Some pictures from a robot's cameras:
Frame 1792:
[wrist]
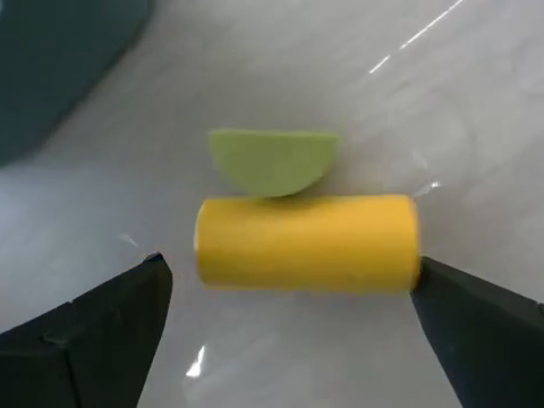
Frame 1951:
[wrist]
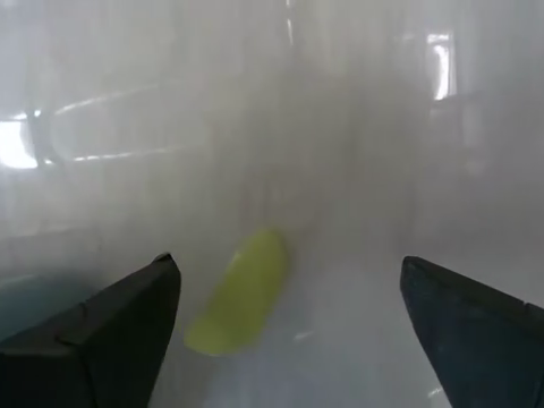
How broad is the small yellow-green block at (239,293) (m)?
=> 0.023m
